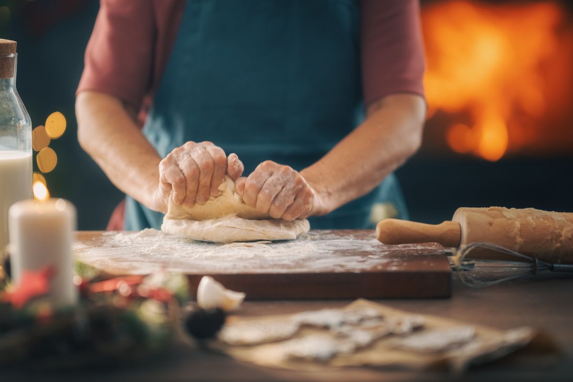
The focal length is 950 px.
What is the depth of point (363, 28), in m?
1.643
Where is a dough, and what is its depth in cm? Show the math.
Location: (228, 220)
Endpoints: (165, 214), (310, 227)
Apparent size = √((310 - 165)² + (227 - 214)²) = 146 px
Physical size ≈ 20.7 cm
Distance from the camera = focal length × physical size / apparent size = 950 × 20.7 / 146 = 134.7 cm
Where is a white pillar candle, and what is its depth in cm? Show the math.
Location: (44, 244)
Endpoints: (35, 185), (61, 305)
Apparent size = √((61 - 35)² + (305 - 185)²) = 123 px
Physical size ≈ 12.3 cm
Distance from the camera = focal length × physical size / apparent size = 950 × 12.3 / 123 = 95.0 cm
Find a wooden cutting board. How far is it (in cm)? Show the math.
Location: (277, 264)
Endpoints: (74, 249), (449, 272)
Apparent size = √((449 - 74)² + (272 - 249)²) = 376 px
Physical size ≈ 47.1 cm
Distance from the camera = focal length × physical size / apparent size = 950 × 47.1 / 376 = 119.0 cm
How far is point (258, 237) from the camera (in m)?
1.323
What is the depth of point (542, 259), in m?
1.198
